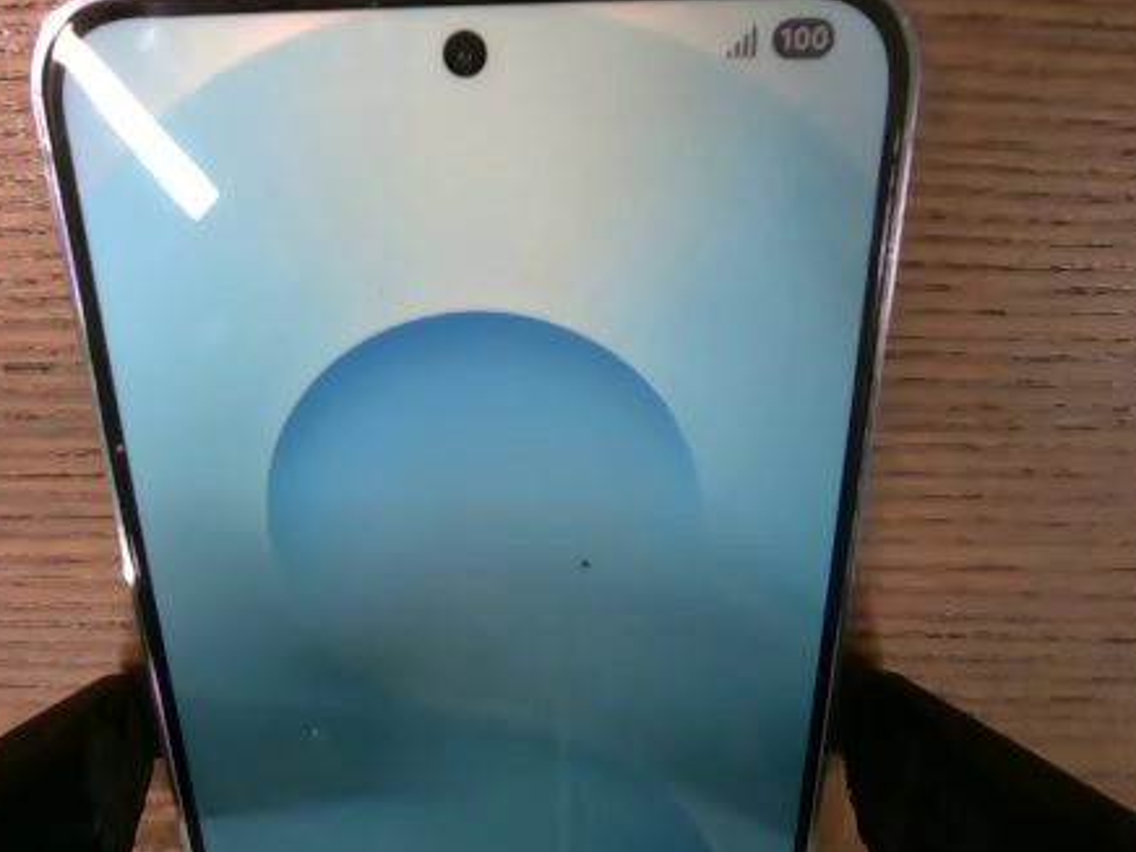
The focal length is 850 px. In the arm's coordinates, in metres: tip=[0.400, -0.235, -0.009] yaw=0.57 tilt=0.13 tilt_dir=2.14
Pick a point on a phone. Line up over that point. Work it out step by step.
Phone: at (485, 418)
Spot straight below the gripper: (500, 719)
Gap right in the picture ≈ -0.001 m
Gap up in the picture ≈ 0.037 m
Picture right, in the arm's axes = (cos(yaw), sin(yaw)) = (cos(0.57), sin(0.57)) = (0.842, 0.540)
Picture up, in the arm's axes = (-sin(yaw), cos(yaw)) = (-0.540, 0.842)
Move = gap right × picture right + gap up × picture up = -0.001 × (0.842, 0.540) + 0.037 × (-0.540, 0.842) = (-0.021, 0.031) m
New position = tip + move = (0.400, -0.235) + (-0.021, 0.031) = (0.379, -0.204) m
Distance to move = √((-0.021)² + 0.031²) = 0.037 m
Already lined up (within 0.02 m)? 0.037 ≥ 0.02, so no
